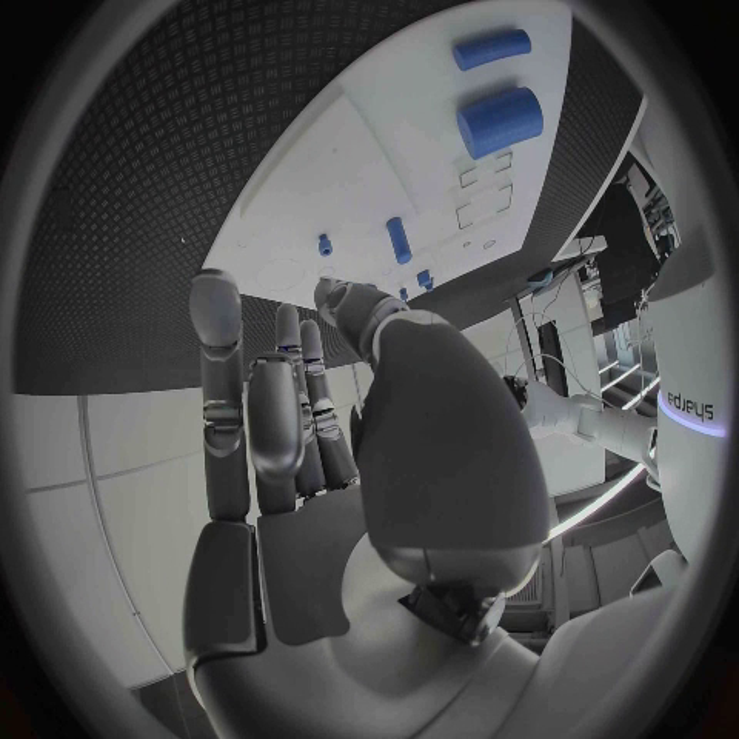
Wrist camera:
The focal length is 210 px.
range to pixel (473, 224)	23.2 cm.
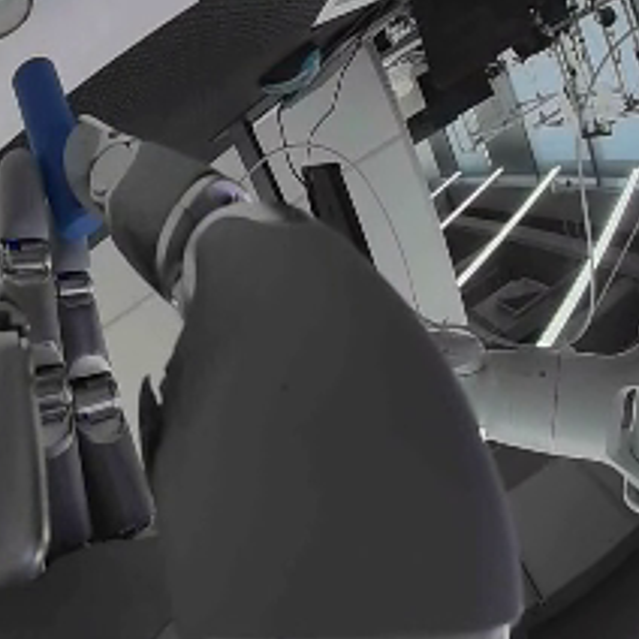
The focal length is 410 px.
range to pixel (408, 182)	151.7 cm.
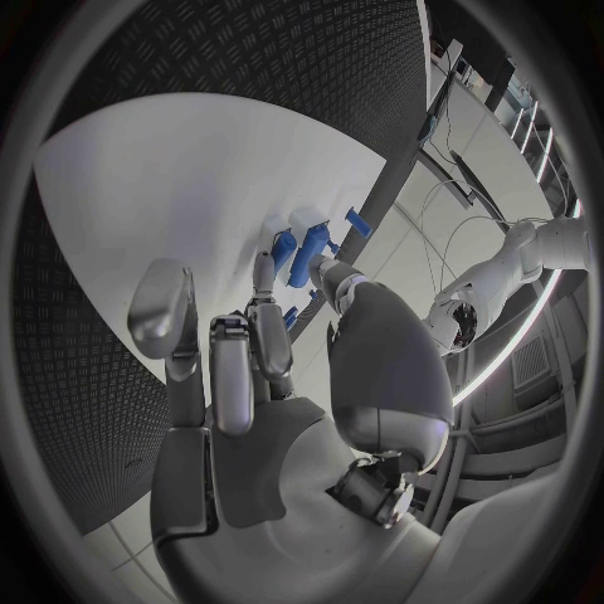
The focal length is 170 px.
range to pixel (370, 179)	24.7 cm.
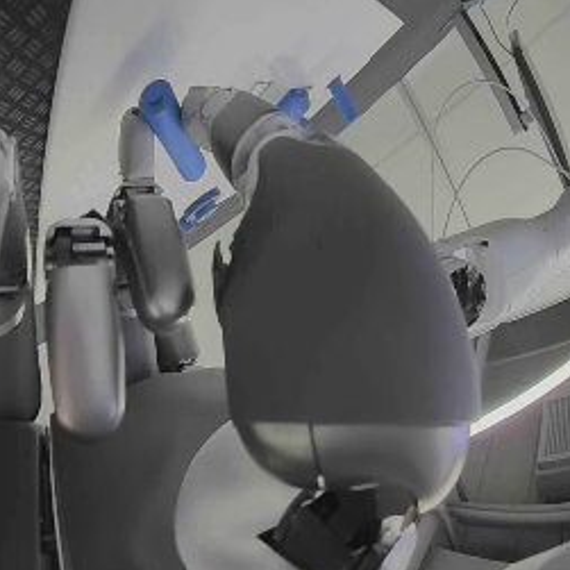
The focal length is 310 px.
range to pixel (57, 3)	5.2 cm.
